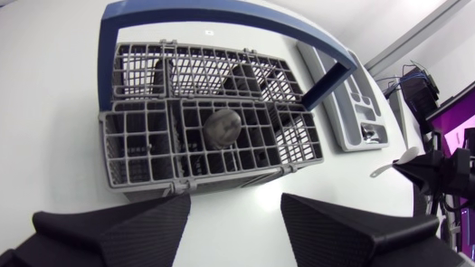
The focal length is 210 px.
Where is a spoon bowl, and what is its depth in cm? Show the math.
Position in the image: (224, 127)
Edge pixels: (212, 146), (232, 110)
Size in the image = √((232 - 212)² + (146 - 110)²) = 41 px
Real size ≈ 3.3 cm
Depth = focal length · real size / size in the image = 210 · 3.3 / 41 = 16.9 cm
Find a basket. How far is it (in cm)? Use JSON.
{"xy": [208, 118], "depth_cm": 16.4}
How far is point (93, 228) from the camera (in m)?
0.05
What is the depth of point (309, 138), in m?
0.22
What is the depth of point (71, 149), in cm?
21.3
